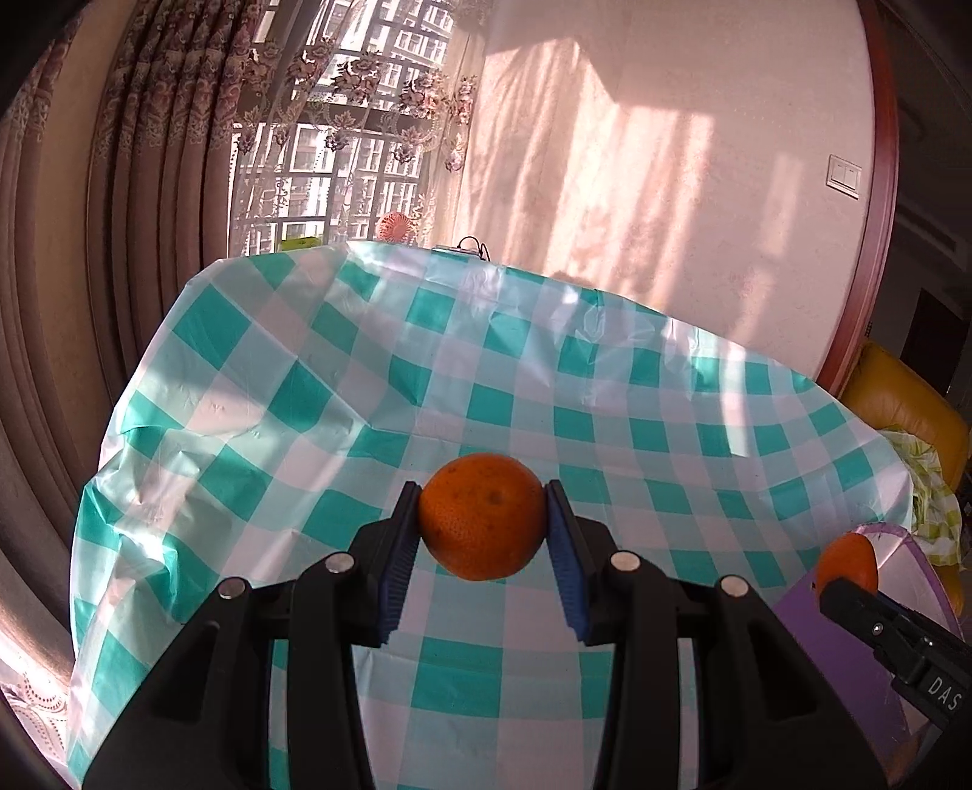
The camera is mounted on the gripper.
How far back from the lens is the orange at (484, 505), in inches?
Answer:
Roughly 4.0 inches.
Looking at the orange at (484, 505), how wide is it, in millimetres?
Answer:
Roughly 37 millimetres.
